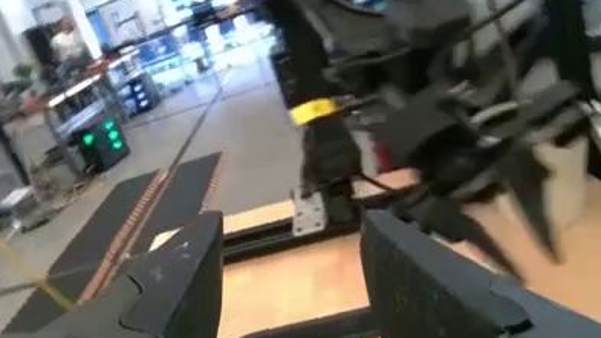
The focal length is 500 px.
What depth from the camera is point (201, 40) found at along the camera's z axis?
5.464m

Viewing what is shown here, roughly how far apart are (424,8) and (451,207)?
0.513 feet

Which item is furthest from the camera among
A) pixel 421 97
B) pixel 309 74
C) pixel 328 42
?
pixel 309 74

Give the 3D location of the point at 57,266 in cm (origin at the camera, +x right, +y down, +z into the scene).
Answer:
(-145.7, 58.8, 284.9)

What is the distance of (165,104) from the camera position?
568.0 centimetres

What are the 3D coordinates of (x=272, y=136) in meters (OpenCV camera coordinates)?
(-0.219, -0.249, 3.816)

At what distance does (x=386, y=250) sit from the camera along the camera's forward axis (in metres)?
0.093

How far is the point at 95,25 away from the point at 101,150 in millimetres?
1738

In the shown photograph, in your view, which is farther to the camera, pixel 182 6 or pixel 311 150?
pixel 182 6

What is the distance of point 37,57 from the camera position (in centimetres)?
484.0

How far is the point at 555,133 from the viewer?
0.388 metres

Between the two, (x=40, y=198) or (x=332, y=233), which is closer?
(x=332, y=233)

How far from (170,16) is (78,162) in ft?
6.820

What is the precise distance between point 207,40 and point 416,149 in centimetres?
541.8

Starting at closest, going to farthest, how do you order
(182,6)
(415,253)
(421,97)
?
1. (415,253)
2. (421,97)
3. (182,6)

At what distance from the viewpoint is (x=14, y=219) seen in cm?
361.9

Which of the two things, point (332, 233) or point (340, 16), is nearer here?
point (340, 16)

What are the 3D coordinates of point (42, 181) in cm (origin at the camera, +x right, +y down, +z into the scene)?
(-222.2, 10.7, 405.2)

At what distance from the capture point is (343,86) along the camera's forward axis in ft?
1.610

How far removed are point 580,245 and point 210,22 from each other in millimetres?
5278

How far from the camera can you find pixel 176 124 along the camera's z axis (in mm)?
5048

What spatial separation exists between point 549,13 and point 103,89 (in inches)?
202.00

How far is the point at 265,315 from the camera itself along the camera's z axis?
665mm
